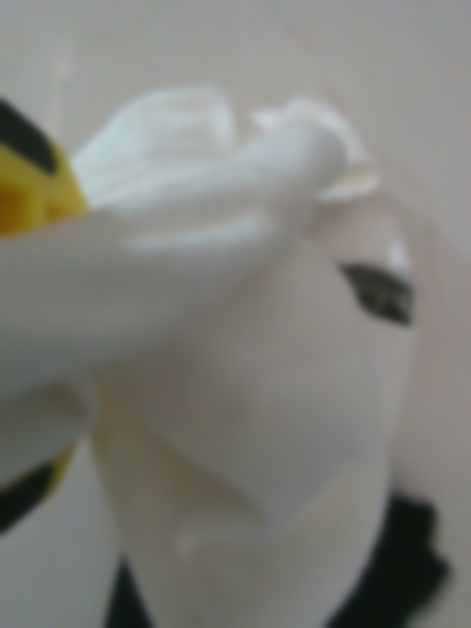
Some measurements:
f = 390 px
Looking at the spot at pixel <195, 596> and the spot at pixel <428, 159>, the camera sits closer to the spot at pixel <195, 596>.
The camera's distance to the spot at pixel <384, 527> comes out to 213mm.
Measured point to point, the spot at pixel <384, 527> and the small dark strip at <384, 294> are 135mm apart.
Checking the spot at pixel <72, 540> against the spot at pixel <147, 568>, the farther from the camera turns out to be the spot at pixel <72, 540>.
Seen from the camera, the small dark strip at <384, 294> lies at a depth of 243mm.
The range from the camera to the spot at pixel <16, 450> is 55mm.
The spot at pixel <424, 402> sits 247mm from the camera.
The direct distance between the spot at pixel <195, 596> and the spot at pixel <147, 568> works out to 29mm.
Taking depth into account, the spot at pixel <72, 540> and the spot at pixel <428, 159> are 336mm apart.
